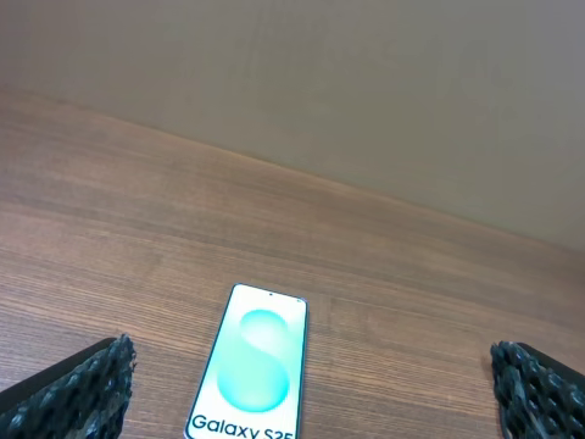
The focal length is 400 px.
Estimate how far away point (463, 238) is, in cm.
60.7
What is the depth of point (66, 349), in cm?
26.0
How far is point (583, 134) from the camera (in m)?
0.605
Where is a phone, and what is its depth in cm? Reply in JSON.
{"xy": [248, 401], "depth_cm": 26.1}
